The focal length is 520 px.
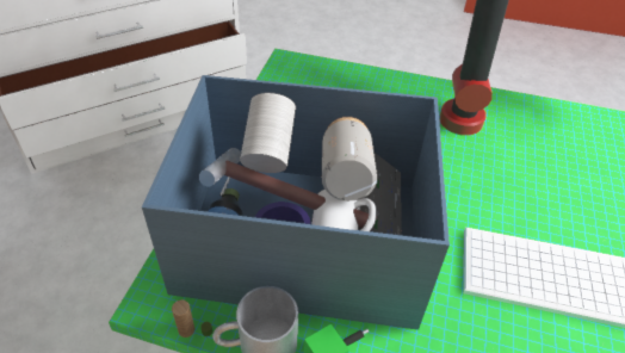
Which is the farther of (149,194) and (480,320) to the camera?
(480,320)

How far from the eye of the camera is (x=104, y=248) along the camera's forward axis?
1.771 m

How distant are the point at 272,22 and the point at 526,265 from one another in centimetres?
223.7

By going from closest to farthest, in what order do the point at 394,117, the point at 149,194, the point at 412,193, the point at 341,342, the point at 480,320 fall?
1. the point at 149,194
2. the point at 341,342
3. the point at 480,320
4. the point at 394,117
5. the point at 412,193

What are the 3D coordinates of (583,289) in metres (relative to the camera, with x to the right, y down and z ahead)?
(0.436, 0.180, 0.870)

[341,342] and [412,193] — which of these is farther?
[412,193]

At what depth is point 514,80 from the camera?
8.234ft

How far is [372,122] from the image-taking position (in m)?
0.916

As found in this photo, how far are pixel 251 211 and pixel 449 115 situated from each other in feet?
1.568

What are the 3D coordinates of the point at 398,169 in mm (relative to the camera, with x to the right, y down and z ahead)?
(163, -13, 994)

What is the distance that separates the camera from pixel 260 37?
2.705 m

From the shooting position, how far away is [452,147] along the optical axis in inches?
43.65

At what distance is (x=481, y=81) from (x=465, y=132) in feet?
0.405

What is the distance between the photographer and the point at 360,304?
793 mm

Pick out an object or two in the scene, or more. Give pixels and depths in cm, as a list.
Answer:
- hammer [266, 184]: 82.2 cm
- keyboard [562, 280]: 87.6 cm
- mug [264, 322]: 81.7 cm
- cube [326, 351]: 74.8 cm

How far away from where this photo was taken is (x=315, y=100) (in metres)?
0.896

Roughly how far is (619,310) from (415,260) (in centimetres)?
38.4

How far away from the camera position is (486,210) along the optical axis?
3.260 feet
